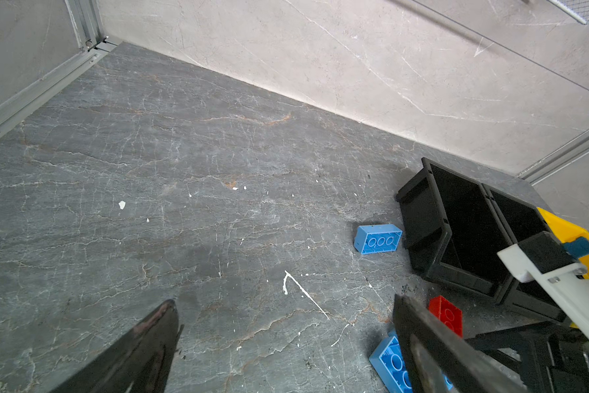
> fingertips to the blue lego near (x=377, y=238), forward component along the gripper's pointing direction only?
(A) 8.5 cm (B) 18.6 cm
(B)
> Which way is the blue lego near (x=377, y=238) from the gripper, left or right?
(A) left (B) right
(B)
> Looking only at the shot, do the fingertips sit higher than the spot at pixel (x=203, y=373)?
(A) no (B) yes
(B)
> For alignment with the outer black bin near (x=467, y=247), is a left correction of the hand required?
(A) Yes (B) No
(B)
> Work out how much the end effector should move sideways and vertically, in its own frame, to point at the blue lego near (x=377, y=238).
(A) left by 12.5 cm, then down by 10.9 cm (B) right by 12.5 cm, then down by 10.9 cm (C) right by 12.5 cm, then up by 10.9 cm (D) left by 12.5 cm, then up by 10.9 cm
(B)
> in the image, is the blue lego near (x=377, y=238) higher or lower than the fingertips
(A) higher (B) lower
(A)
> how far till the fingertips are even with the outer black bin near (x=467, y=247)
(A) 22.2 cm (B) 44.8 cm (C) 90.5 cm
(A)
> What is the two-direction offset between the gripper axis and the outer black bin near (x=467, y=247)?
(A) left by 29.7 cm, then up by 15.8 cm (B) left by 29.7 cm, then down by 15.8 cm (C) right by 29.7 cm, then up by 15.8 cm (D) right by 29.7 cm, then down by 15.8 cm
(D)
